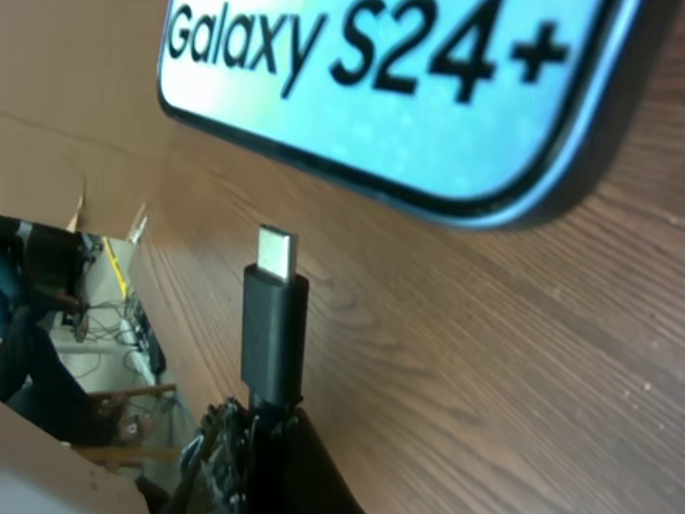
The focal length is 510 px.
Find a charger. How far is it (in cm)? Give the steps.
Location: (274, 334)
Endpoints: (271, 405), (278, 228)
Apparent span = sqrt((278 - 271)^2 + (405 - 228)^2) = 177 px
Actual span: about 3.0 cm
Distance from the camera = focal length * actual span / apparent span = 510 * 3.0 / 177 = 8.6 cm
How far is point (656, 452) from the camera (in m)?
0.25
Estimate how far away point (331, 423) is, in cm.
43.4
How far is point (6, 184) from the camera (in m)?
0.74
